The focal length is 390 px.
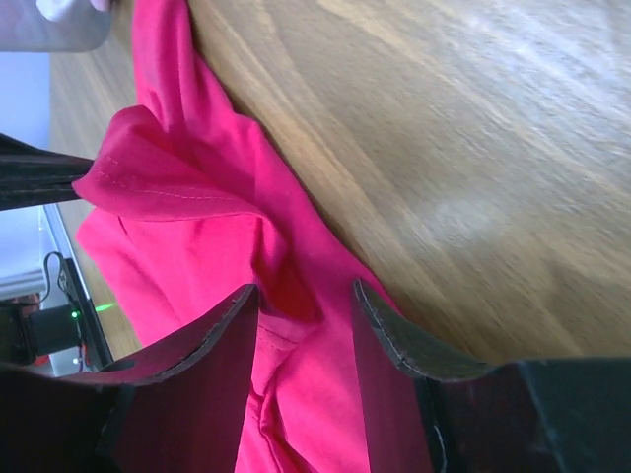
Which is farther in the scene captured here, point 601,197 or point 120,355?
point 120,355

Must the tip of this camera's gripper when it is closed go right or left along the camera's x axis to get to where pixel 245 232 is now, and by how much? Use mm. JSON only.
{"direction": "left", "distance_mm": 29}

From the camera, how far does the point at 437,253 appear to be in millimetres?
125

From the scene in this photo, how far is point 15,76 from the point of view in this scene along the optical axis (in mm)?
538

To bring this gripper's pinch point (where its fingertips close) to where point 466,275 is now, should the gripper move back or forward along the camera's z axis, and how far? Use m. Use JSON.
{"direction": "back", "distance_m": 0.031}

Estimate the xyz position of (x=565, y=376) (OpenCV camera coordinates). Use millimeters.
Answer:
(21, 12, 33)

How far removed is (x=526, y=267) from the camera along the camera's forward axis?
10.5cm

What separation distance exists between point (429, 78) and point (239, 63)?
107 millimetres

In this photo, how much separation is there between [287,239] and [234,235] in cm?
4.1

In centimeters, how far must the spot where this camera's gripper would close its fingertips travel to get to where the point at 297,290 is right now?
1.4

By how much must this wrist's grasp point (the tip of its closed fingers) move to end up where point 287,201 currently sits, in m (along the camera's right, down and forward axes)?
(-0.008, -0.035, 0.017)

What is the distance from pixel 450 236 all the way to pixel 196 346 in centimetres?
8.0

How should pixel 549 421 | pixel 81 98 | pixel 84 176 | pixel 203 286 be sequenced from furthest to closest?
pixel 81 98 → pixel 203 286 → pixel 84 176 → pixel 549 421

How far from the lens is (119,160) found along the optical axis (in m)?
0.162

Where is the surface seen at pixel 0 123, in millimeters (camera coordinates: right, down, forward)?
(-472, -173, 574)

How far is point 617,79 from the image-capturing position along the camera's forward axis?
0.280 feet

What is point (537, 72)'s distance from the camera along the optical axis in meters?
0.096

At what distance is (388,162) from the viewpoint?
0.436 feet

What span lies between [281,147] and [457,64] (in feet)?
0.280

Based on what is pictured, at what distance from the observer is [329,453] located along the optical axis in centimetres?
17.1

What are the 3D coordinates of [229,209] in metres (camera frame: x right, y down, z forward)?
(-0.037, -0.013, 0.164)

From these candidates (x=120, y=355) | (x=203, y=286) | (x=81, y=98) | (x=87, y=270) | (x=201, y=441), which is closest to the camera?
(x=201, y=441)

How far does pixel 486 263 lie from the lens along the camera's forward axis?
4.46 inches

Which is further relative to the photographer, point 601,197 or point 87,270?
point 87,270

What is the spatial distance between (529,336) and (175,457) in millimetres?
94

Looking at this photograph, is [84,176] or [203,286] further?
[203,286]

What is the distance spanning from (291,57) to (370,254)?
87 millimetres
